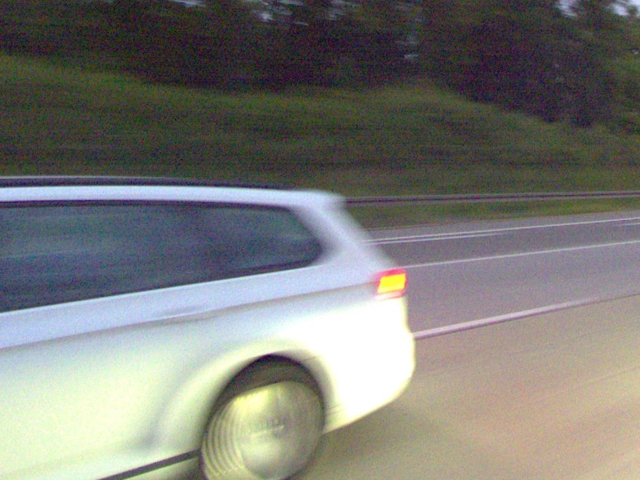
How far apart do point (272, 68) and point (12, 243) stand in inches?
1453

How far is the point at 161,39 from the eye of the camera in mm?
30168

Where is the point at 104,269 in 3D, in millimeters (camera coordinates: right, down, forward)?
(-1222, 153, 4138)

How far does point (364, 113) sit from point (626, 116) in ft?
125

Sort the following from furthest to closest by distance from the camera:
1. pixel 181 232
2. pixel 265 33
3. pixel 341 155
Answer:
pixel 265 33, pixel 341 155, pixel 181 232

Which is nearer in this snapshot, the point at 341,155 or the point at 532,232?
the point at 532,232

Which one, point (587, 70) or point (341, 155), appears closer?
point (341, 155)

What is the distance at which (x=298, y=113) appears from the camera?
24.8 meters

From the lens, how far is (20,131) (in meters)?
19.3

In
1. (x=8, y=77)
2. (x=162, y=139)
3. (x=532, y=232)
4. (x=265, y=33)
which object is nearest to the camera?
(x=532, y=232)

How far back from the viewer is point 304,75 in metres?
35.2

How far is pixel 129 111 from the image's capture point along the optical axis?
69.5 ft

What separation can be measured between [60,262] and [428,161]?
2575cm

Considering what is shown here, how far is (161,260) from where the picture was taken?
175 inches

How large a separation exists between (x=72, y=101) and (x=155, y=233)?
18791 mm

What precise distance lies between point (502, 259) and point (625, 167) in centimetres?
3144

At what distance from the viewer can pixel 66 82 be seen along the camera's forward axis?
67.3 ft

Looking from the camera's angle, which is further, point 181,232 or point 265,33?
point 265,33

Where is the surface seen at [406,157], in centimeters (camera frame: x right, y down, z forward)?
(359, -328, 2719)

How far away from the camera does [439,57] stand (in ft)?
143

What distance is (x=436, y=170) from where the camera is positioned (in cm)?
2756

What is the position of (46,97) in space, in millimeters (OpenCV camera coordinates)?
(-7641, -3955, 20034)

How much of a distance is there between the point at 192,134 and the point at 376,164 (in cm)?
725
